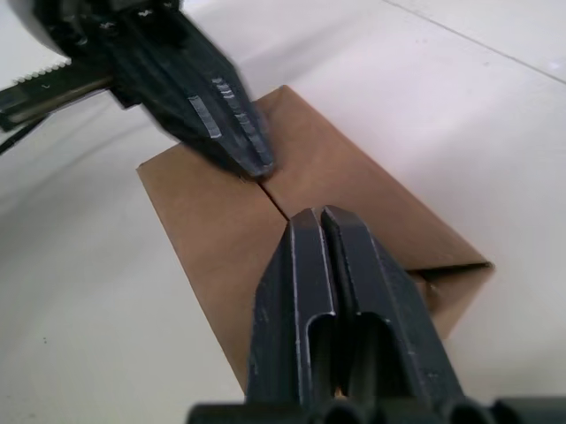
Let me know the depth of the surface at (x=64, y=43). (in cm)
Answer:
13.3
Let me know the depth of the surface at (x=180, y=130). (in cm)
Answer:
11.5
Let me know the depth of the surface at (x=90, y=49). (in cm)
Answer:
13.1
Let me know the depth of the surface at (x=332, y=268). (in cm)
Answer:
7.0
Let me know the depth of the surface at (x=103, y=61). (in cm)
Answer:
13.2
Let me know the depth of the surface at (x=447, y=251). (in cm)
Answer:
9.1
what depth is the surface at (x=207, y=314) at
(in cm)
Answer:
9.7
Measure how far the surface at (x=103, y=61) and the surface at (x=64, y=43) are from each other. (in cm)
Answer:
1.8
